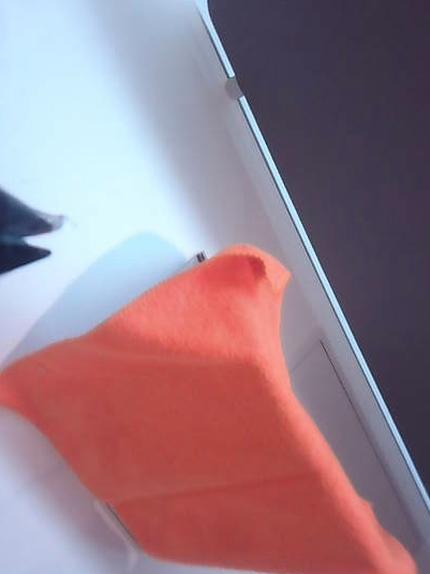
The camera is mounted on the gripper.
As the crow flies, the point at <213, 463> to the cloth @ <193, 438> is 2.2 centimeters.
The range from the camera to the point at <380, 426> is 68.4 centimeters.
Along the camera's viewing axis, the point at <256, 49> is 48.9 centimeters out.
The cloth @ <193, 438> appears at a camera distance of 31.3 centimeters.
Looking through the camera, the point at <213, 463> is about 31.8 centimeters away.
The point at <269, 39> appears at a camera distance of 47.1 centimeters.
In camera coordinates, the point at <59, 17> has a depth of 43.8 centimeters.
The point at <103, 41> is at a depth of 46.1 centimeters.
